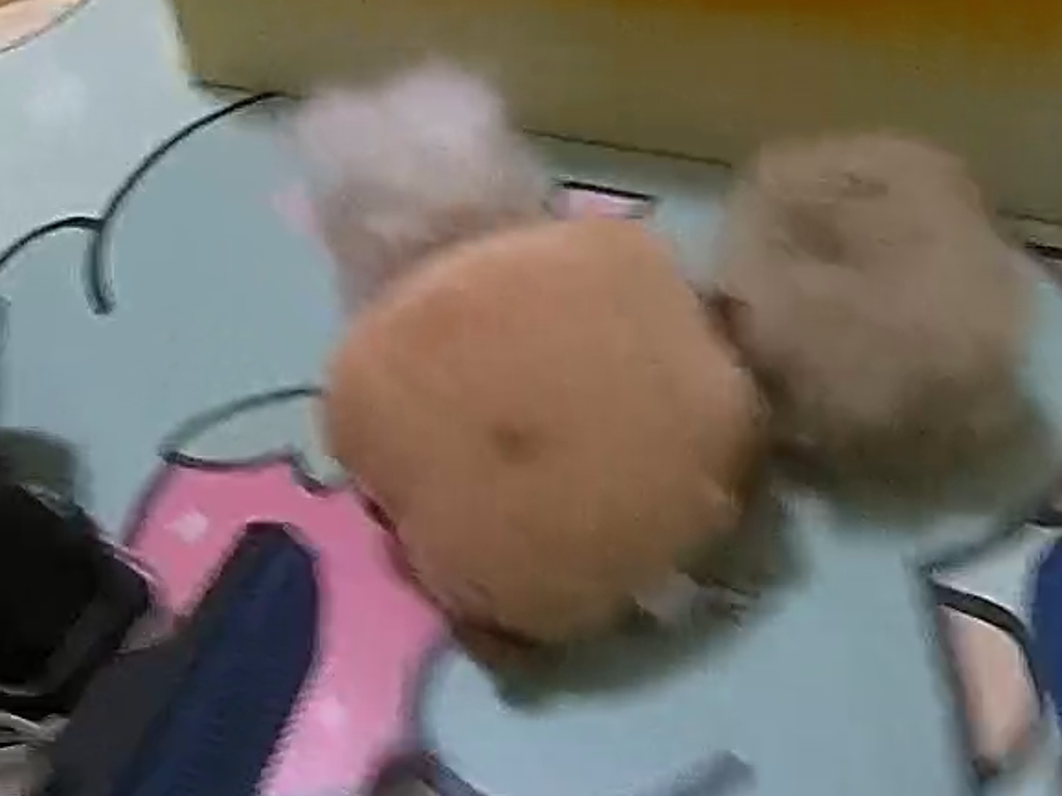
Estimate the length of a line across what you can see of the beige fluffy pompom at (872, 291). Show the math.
True span: about 5.6 cm
Endpoints: (872, 133), (872, 488)
Span in the image = 488 - 133 = 355 px
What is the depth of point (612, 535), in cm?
13.6
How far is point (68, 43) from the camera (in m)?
0.284
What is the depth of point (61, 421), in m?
0.176
